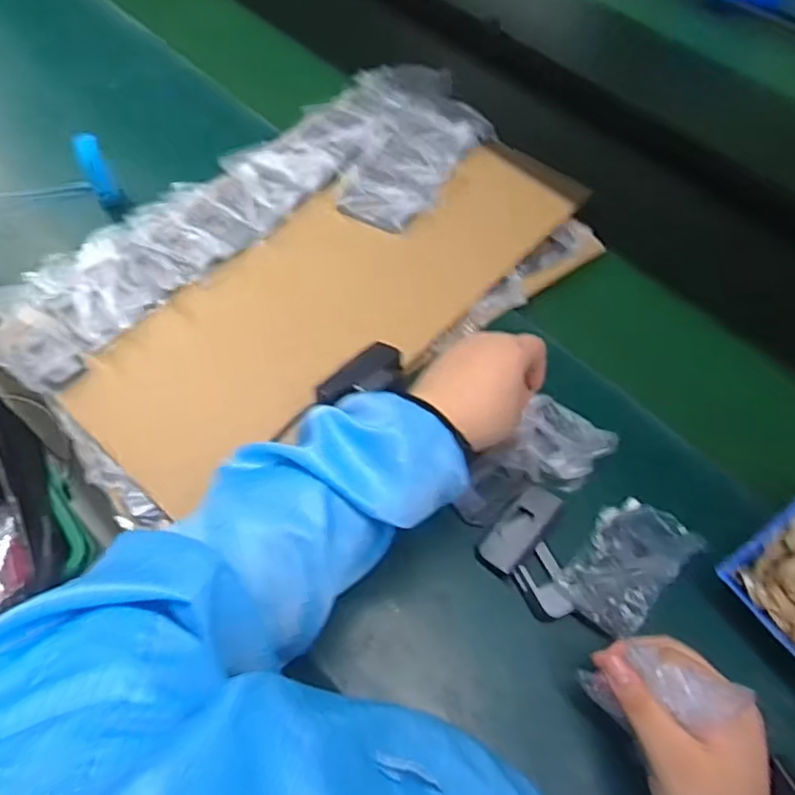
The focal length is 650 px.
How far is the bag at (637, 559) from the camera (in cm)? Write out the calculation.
Edge pixels: (670, 513), (588, 620)
Physical size ≈ 9.9 cm
Size in the image = √((670 − 588)² + (620 − 513)²) = 135 px
Depth = focal length × physical size ÷ size in the image = 650 × 9.9 ÷ 135 = 47.7 cm
